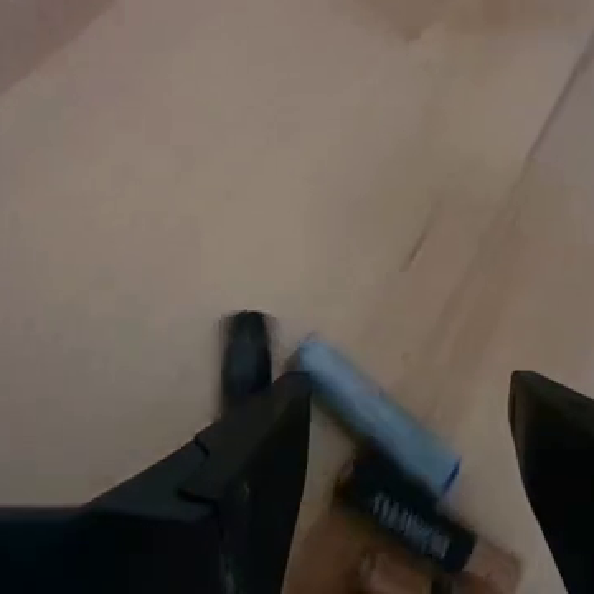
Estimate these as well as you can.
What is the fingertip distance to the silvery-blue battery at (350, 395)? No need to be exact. 0.01 m
